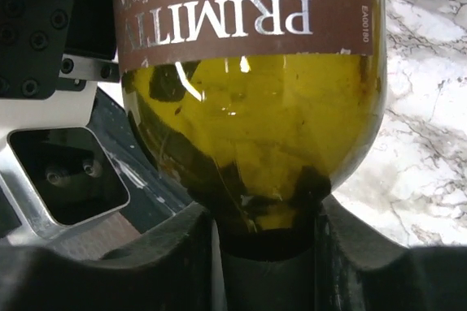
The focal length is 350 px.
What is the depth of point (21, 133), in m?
0.129
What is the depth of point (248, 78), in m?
0.077
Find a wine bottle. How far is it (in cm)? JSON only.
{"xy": [251, 18], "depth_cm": 7.4}
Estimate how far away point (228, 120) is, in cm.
8.1
